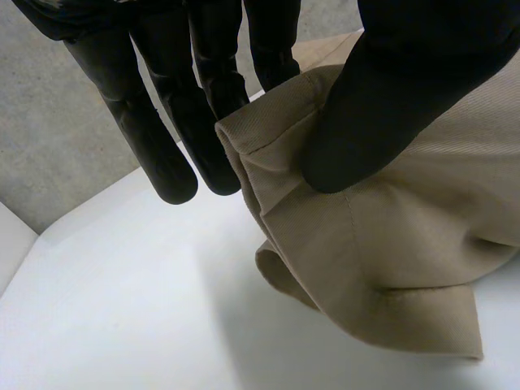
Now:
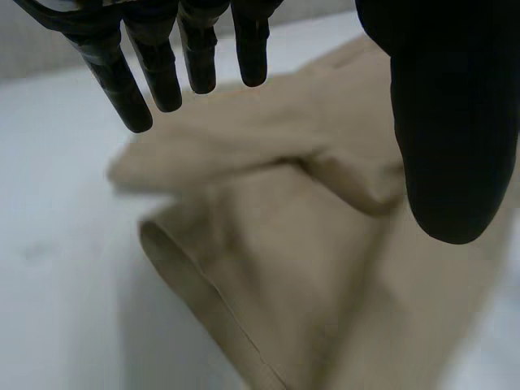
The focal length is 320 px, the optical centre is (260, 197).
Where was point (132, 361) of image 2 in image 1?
out of view
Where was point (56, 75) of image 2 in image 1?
[139, 169]
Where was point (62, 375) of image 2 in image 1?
out of view
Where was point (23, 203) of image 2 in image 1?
[132, 358]
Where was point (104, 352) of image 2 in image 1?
out of view
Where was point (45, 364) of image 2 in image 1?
out of view
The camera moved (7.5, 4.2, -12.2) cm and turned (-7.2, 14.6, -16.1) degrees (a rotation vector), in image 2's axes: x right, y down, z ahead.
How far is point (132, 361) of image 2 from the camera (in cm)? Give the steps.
Same point in image 1: out of view, so can't triangulate
Depth by eye ≈ 19.1 cm
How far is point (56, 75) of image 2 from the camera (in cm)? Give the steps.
Same point in image 1: (139, 169)
Lens distortion: small
Without the rotation = (139, 169) rotated by (7.2, -14.6, 16.1) degrees = (51, 70)
Disparity in x = 51 − 56 = -5 px, too small to triangulate
Depth by eye ≈ 65.4 cm
